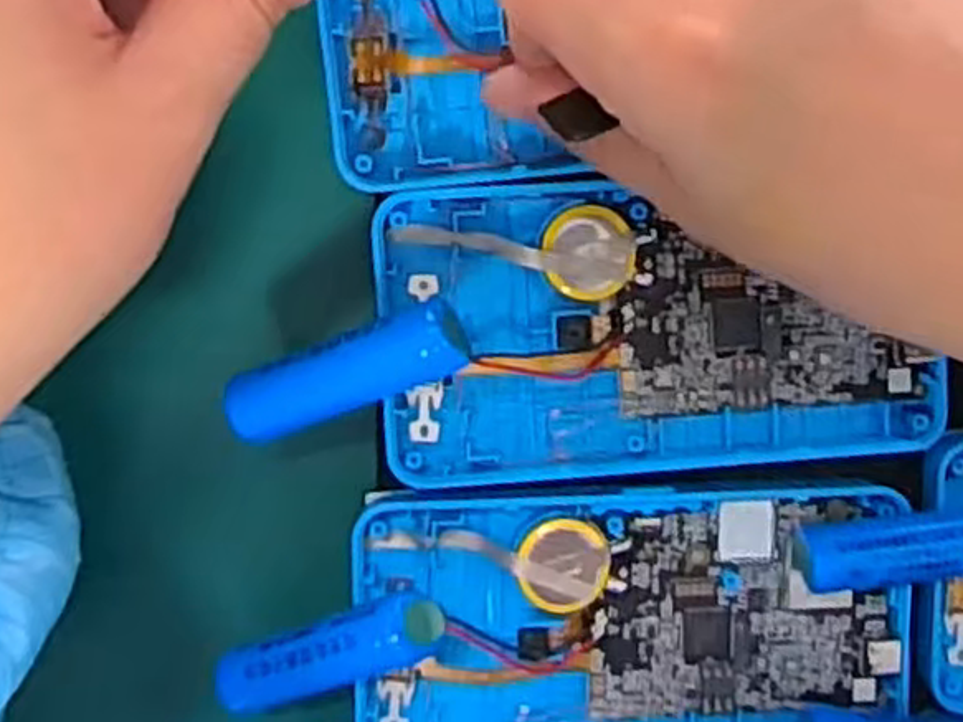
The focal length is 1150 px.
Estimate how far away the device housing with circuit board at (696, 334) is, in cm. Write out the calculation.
Endpoints: (380, 409), (947, 376)
True size ≈ 12.2 cm
Size in pixels = √((947 − 380)² + (409 − 376)²) = 568 px
Distance from the camera = focal length × true size ÷ size in pixels = 1150 × 12.2 ÷ 568 = 24.7 cm
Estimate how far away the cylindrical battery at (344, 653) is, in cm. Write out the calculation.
Endpoints: (216, 692), (445, 616)
True size ≈ 4.9 cm
Size in pixels = √((445 − 216)² + (692 − 616)²) = 241 px
Distance from the camera = focal length × true size ÷ size in pixels = 1150 × 4.9 ÷ 241 = 23.4 cm
